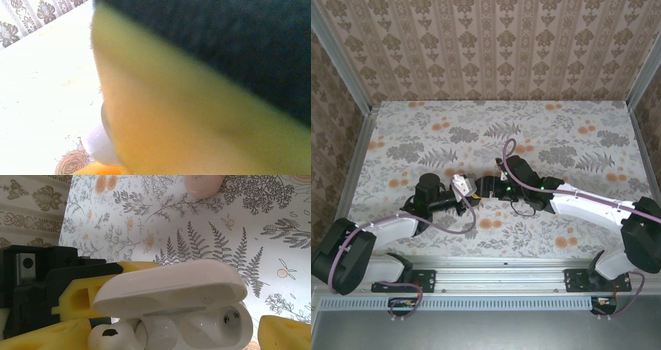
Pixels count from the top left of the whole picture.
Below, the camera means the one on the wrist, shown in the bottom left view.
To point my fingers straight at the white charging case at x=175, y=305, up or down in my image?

Direction: up.

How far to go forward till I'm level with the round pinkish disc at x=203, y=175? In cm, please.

Around 17.7 cm forward.

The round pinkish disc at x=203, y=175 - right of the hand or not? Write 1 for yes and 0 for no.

1

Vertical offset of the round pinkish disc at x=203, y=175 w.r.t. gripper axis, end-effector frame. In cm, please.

Estimate: 4.3 cm up.

